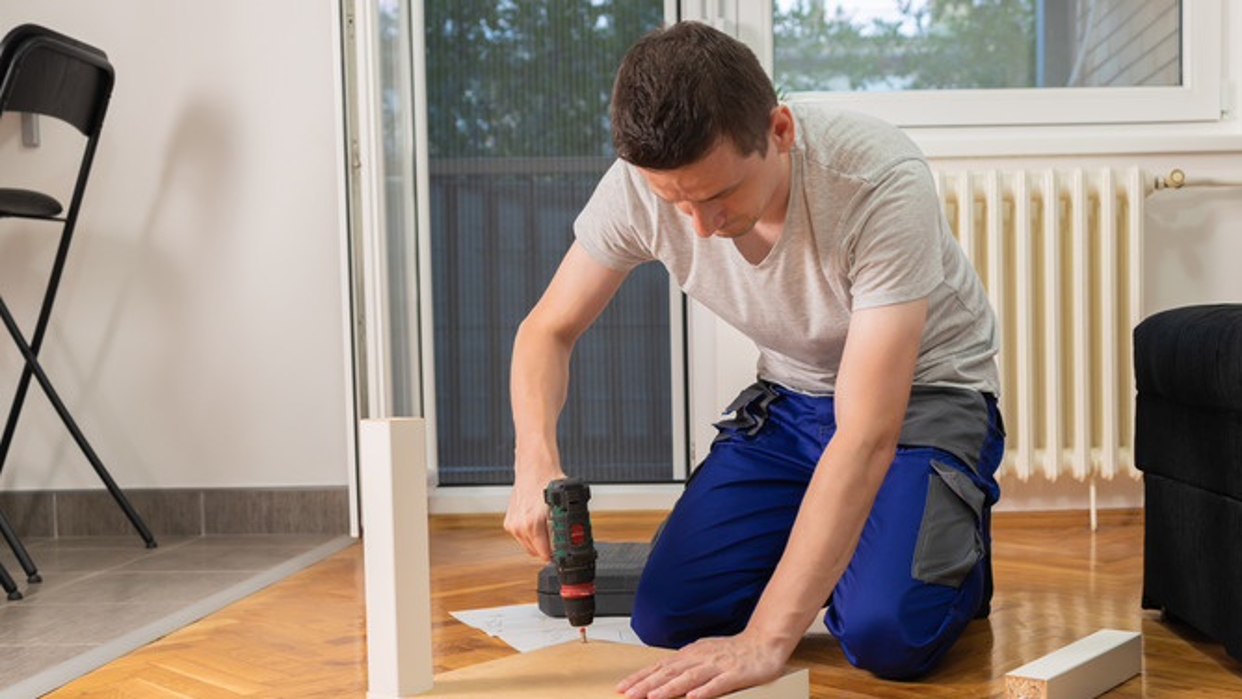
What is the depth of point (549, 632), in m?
2.061
